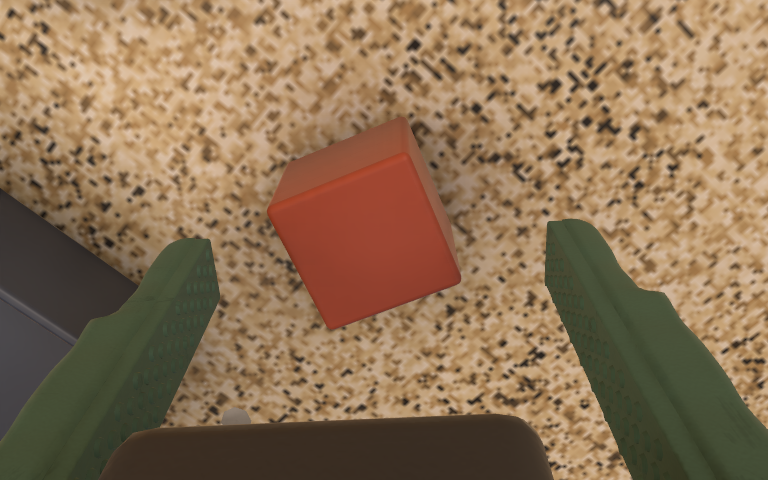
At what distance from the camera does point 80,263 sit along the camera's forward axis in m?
0.215

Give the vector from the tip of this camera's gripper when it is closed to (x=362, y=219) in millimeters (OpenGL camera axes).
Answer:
(-4, 10, -6)

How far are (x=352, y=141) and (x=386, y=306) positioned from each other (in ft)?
0.163

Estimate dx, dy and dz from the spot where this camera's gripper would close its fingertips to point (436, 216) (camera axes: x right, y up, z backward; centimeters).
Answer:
(1.5, 1.1, -0.9)

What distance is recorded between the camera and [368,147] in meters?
0.186

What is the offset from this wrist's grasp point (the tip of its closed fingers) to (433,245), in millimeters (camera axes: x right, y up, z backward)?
(14, 3, -9)

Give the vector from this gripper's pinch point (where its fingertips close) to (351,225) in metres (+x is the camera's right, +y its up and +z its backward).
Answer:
(-0.007, 0.009, -0.007)

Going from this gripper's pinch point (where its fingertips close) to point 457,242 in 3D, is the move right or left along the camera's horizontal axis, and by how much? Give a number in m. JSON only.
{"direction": "right", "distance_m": 0.025}

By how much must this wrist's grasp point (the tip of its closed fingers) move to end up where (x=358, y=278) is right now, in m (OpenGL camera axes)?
(-0.006, -0.005, -0.013)

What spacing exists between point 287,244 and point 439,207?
47 millimetres

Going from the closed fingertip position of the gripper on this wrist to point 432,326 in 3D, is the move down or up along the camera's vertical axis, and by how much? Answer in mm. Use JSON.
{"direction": "down", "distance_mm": 25}

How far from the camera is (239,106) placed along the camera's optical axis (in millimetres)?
204

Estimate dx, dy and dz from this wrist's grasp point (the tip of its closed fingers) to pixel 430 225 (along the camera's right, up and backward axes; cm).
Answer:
(1.3, 0.9, -0.7)

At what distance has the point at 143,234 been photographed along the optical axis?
0.221m

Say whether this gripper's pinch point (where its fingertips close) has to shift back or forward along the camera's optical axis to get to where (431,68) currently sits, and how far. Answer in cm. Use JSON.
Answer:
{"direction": "forward", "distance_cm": 3.0}

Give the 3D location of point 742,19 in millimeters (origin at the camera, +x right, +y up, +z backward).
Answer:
(101, 62, -192)

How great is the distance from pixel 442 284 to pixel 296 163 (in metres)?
0.058

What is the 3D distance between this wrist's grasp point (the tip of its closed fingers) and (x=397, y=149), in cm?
2.9

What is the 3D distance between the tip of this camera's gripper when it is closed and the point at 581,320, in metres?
0.054

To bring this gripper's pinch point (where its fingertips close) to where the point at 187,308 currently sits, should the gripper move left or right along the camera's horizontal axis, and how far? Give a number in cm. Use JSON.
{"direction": "left", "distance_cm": 4.0}
